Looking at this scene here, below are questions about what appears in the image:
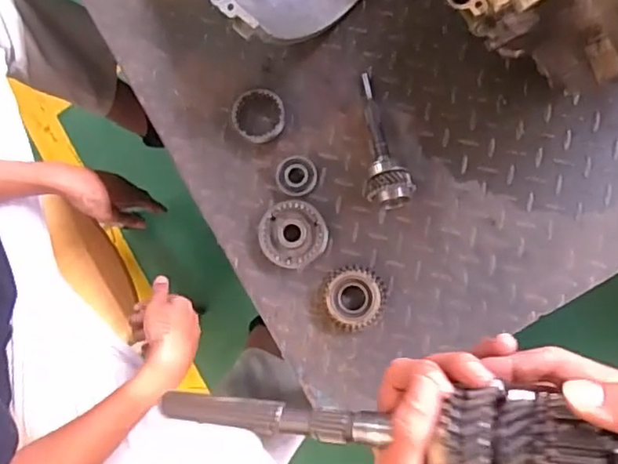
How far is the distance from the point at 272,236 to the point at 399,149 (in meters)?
0.18

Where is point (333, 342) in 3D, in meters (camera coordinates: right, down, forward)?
(0.029, 0.131, 0.718)

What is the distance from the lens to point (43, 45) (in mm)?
987

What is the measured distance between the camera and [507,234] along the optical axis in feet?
2.30

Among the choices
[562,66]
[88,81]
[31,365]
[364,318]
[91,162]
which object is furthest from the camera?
[91,162]

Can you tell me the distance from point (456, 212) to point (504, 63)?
0.19 metres

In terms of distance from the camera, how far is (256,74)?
2.539 ft

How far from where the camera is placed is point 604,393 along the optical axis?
0.884 feet

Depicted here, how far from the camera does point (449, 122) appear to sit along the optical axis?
726mm

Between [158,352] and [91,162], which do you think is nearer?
[158,352]

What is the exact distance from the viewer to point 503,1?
0.51 metres

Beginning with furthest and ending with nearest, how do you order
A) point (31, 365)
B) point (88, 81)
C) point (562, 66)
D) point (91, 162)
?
point (91, 162) → point (88, 81) → point (31, 365) → point (562, 66)

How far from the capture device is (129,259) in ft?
4.64

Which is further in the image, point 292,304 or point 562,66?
point 292,304

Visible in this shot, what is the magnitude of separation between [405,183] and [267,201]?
6.75 inches

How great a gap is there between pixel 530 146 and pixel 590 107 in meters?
0.08

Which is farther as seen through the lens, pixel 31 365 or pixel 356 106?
pixel 31 365

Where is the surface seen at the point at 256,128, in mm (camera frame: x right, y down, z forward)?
(-65, -129, 759)

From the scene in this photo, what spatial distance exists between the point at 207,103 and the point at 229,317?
2.200ft

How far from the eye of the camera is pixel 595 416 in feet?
0.88

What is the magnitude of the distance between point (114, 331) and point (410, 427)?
70.6 centimetres

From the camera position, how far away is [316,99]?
756mm

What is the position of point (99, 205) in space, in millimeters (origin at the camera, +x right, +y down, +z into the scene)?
(-317, -40, 918)
